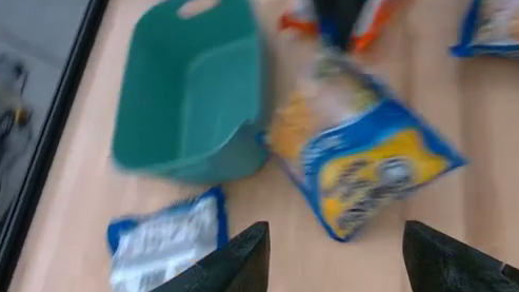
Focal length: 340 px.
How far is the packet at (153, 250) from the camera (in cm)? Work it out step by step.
Real size ≈ 12.4 cm
Endpoints: (112, 264), (226, 226)
Size in the image = √((226 - 112)² + (264 - 226)²) = 120 px
Distance = focal length · real size / size in the image = 340 · 12.4 / 120 = 35.1 cm
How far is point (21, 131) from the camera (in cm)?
227.0
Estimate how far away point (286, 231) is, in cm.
31.6
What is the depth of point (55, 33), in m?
2.54
